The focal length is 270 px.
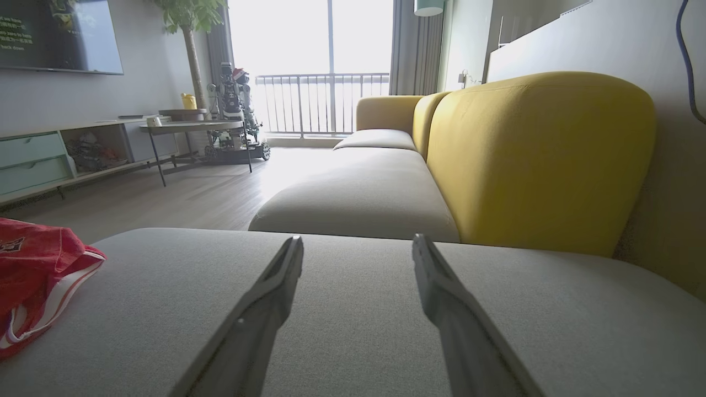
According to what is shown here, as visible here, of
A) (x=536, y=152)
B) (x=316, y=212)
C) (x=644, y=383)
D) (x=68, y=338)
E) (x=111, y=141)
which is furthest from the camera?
(x=111, y=141)

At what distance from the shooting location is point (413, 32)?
2810 millimetres

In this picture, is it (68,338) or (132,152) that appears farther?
(132,152)

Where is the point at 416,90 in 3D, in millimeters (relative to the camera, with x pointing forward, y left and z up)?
(2984, -691, 1183)

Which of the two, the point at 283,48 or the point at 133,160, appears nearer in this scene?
the point at 133,160

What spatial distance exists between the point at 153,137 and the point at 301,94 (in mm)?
1694

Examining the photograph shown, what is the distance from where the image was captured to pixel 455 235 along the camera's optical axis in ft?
2.167

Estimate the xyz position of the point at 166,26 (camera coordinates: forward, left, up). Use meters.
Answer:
(2.549, 1.804, 1.657)

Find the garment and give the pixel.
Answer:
(33, 270)

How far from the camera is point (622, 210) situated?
48.1cm

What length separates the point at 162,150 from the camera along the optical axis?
2387mm

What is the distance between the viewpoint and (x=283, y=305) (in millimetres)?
88

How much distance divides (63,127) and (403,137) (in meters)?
2.214

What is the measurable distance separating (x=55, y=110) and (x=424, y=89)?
10.250 feet

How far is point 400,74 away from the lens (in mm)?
2968

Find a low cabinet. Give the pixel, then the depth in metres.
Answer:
(49, 154), 1.566 metres

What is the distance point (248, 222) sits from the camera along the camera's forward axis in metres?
1.444

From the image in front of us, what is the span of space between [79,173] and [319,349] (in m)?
2.431

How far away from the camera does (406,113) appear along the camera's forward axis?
2368mm
